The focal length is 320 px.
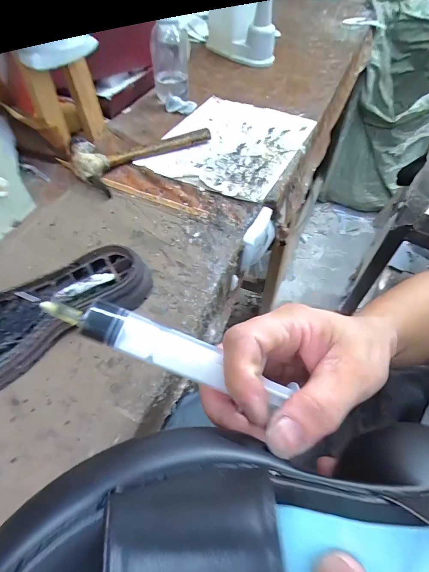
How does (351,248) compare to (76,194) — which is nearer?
(76,194)

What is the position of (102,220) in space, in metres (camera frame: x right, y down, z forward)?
(-0.165, -0.097, 0.463)

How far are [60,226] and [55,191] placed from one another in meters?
0.090

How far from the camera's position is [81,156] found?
50.4 centimetres

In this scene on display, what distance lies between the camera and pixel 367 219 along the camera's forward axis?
1438 mm

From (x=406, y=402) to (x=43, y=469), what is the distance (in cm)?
41.4

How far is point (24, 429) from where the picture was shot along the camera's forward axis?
292mm

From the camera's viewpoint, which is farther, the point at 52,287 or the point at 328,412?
the point at 52,287

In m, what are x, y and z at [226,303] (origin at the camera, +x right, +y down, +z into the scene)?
(0.019, 0.027, 0.490)

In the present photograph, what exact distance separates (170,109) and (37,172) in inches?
12.14

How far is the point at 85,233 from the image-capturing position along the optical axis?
0.447m

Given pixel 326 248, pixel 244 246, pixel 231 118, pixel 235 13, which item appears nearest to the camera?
pixel 244 246

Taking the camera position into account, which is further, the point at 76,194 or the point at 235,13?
the point at 235,13

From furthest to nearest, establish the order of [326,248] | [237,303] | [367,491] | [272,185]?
1. [326,248]
2. [237,303]
3. [272,185]
4. [367,491]

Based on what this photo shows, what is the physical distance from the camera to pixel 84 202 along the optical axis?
49.0cm

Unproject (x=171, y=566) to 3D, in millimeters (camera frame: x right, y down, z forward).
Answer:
(-14, 92, 103)

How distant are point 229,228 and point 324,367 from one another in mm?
316

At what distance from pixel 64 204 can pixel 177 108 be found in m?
0.346

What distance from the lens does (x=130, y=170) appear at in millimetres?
534

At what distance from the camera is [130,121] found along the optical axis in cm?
63.3

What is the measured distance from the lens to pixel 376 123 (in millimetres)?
1258

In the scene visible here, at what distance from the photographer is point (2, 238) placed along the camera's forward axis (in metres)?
0.446

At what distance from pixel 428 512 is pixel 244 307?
1.051 metres
